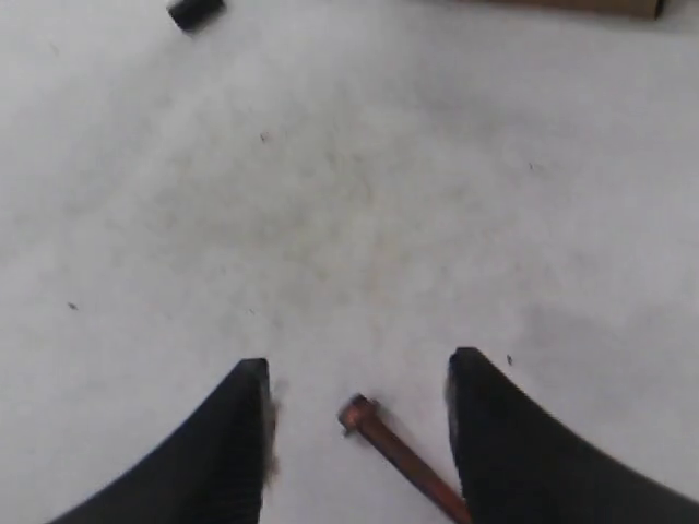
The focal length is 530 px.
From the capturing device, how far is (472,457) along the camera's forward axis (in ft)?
0.35

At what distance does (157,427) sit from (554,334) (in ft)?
0.58

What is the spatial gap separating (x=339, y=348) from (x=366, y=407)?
27 mm

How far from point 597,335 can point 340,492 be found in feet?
0.39

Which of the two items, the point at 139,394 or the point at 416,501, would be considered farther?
the point at 139,394

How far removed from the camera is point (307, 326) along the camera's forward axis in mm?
240

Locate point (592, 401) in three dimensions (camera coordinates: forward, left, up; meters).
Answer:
(0.203, -0.091, -0.061)

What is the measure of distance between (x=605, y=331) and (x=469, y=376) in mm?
129

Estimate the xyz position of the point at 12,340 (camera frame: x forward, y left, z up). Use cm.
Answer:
(27.8, 17.5, -5.2)

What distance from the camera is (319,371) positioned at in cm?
23.3

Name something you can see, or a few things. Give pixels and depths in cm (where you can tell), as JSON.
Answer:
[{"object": "sleeve", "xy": [198, 12]}, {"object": "bare copper bolt", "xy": [399, 452], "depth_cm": 21.6}]

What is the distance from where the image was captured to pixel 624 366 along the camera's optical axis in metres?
0.20

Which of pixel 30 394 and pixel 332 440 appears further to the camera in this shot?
pixel 30 394

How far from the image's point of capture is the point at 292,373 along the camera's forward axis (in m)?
0.24

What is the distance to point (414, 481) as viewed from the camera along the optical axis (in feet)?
0.70

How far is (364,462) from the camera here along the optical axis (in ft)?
0.72

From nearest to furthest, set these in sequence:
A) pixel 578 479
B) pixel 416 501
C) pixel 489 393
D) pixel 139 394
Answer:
pixel 578 479
pixel 489 393
pixel 416 501
pixel 139 394

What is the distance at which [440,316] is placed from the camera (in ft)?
0.74
